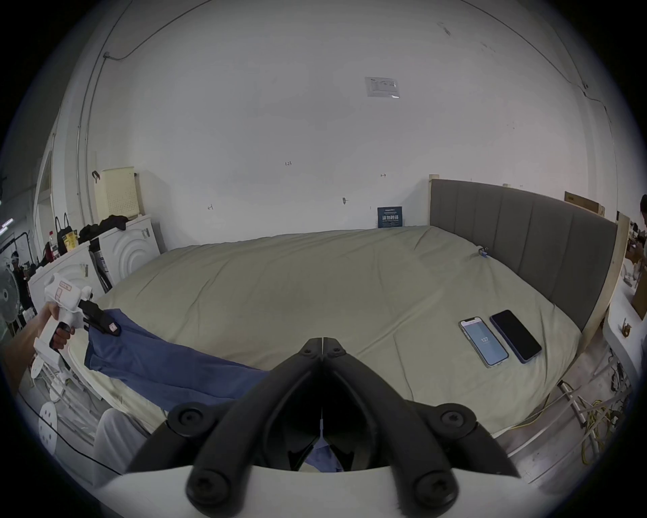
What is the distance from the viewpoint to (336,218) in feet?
4.189

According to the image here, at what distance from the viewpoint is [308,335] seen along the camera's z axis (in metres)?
0.414

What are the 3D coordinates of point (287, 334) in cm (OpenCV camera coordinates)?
(-8.5, 17.5, 42.1)

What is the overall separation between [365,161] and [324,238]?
0.591m

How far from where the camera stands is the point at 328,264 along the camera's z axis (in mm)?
740

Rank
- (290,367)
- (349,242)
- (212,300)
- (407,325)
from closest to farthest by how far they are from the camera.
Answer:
(290,367) → (407,325) → (212,300) → (349,242)

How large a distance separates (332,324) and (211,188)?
132.4 centimetres

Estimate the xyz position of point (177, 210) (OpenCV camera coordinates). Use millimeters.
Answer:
(-1213, -406, 1257)

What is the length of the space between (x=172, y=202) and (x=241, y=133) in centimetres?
82.1

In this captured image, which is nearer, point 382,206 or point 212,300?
point 212,300

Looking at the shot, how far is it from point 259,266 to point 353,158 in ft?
2.919

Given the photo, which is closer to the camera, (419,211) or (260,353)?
(260,353)

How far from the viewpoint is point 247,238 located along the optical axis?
4.393ft

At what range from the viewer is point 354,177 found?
1167 mm

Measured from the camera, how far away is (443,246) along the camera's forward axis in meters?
0.736

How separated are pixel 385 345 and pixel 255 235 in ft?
3.954

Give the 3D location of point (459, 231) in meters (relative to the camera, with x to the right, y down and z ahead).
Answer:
(0.690, -0.140, 0.807)

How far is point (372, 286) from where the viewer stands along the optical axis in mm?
568

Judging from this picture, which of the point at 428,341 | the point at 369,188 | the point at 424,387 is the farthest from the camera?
the point at 369,188

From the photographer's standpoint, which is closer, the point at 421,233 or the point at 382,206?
the point at 421,233

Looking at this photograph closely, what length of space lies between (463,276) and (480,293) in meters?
0.100

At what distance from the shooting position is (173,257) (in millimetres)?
1038

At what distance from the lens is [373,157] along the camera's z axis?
3.643 ft
